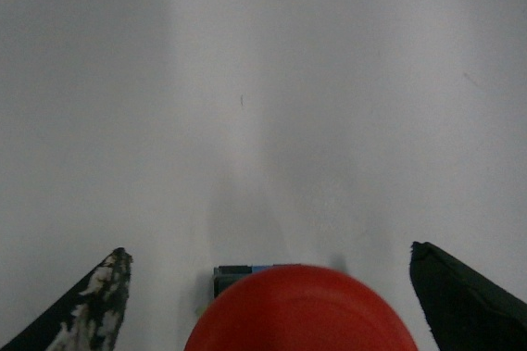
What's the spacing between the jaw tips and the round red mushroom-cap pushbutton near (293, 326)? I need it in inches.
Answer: 1.3
